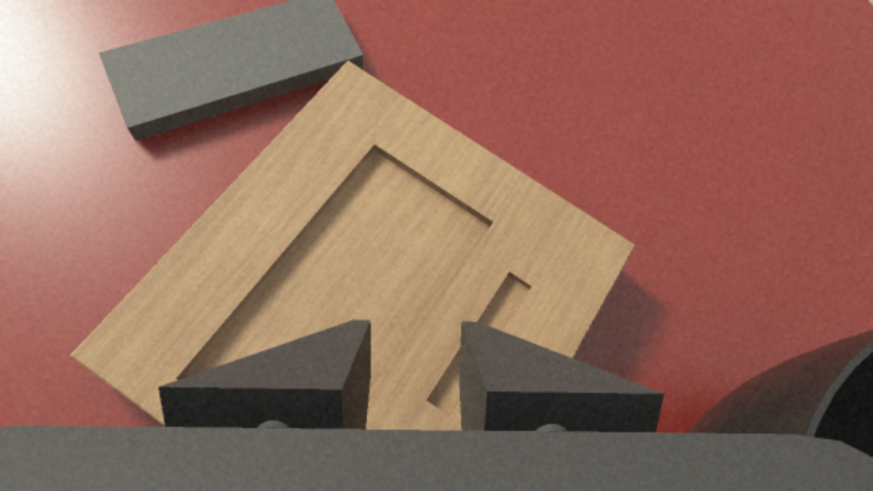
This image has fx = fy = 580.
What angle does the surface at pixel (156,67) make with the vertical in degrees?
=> about 90 deg
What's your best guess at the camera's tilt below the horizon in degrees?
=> about 68 deg
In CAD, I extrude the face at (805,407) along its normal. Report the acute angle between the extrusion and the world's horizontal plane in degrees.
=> about 0 deg
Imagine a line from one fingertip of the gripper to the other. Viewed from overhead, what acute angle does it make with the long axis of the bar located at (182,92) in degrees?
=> about 27 deg
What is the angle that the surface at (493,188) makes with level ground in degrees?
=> about 0 deg
